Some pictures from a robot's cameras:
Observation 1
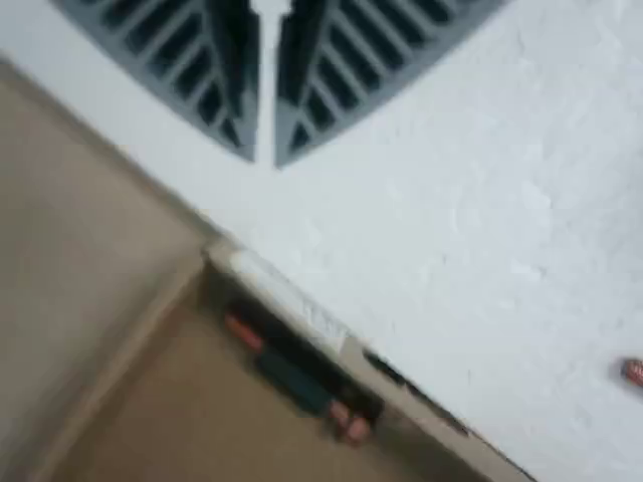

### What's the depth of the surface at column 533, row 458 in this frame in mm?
about 309 mm

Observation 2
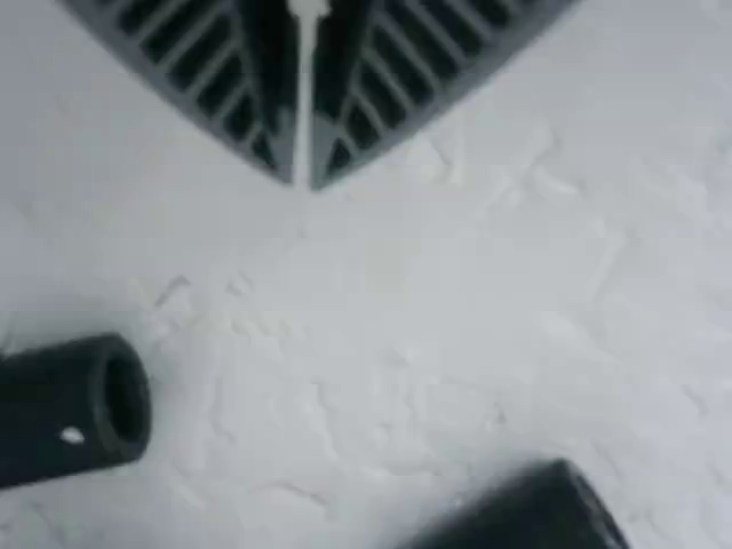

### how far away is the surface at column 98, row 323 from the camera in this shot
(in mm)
about 159 mm

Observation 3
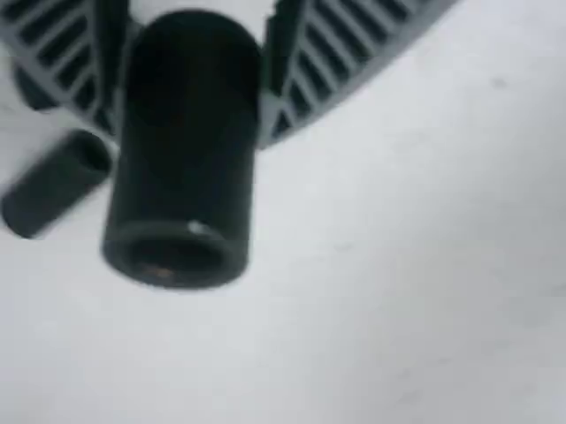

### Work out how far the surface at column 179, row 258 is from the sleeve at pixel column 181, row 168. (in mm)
about 30 mm

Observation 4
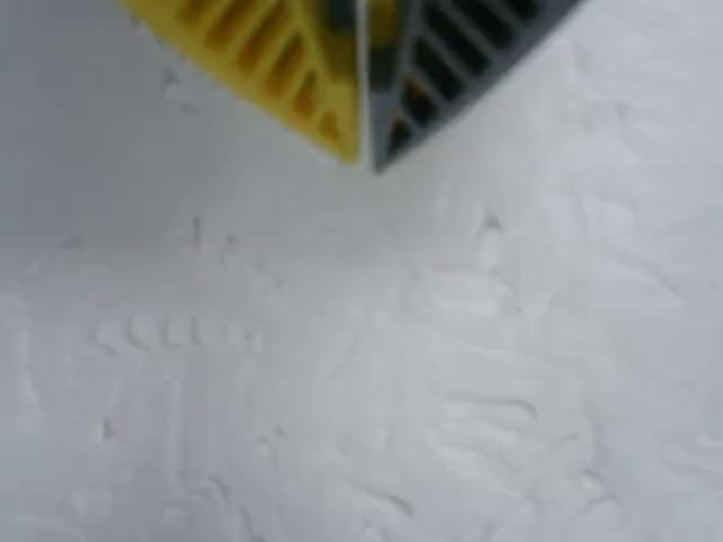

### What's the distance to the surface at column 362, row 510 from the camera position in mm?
about 147 mm

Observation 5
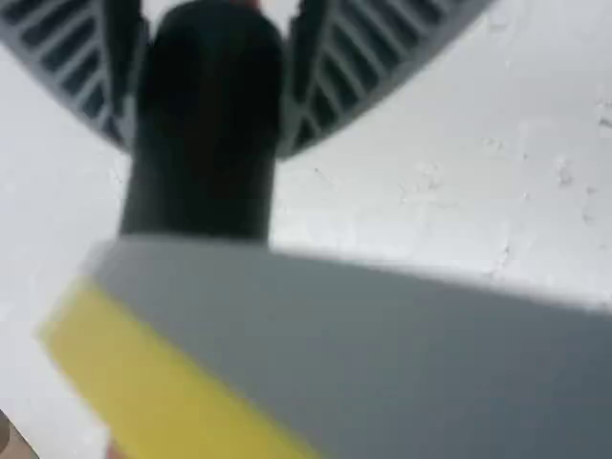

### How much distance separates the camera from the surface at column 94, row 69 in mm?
about 97 mm

